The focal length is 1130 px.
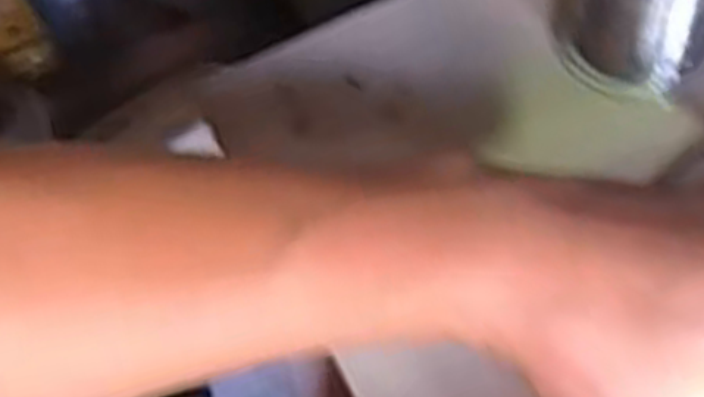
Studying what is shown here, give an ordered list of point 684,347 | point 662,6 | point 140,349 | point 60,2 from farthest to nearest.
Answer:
point 60,2 > point 662,6 > point 140,349 > point 684,347

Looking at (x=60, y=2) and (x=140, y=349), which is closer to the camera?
(x=140, y=349)

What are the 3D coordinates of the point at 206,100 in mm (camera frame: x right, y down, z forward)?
(-59, -40, 459)

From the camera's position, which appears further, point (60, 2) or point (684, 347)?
point (60, 2)

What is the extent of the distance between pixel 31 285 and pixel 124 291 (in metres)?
0.03

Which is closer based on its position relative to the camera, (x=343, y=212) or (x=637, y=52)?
(x=343, y=212)

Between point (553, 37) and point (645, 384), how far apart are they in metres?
0.19

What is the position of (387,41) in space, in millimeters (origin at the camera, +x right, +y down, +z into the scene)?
(15, -64, 461)

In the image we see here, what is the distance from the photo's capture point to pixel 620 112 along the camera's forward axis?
43.5cm

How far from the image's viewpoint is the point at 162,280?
1.051 feet

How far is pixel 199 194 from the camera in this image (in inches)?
12.63

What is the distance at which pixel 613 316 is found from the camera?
30.0cm

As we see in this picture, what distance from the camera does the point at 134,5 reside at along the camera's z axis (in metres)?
0.91

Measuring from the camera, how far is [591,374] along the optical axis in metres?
0.30

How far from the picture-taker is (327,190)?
319 mm

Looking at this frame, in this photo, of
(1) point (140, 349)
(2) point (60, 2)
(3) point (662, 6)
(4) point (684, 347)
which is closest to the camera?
(4) point (684, 347)

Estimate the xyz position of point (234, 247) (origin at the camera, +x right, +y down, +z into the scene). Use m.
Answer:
(-0.032, 0.014, 0.315)

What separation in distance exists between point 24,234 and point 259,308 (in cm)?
6.9

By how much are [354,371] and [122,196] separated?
0.10 m

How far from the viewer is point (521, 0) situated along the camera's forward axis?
458 millimetres

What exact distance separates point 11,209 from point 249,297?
72 mm

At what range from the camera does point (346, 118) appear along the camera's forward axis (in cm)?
45.2

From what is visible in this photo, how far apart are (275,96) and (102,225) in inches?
5.96
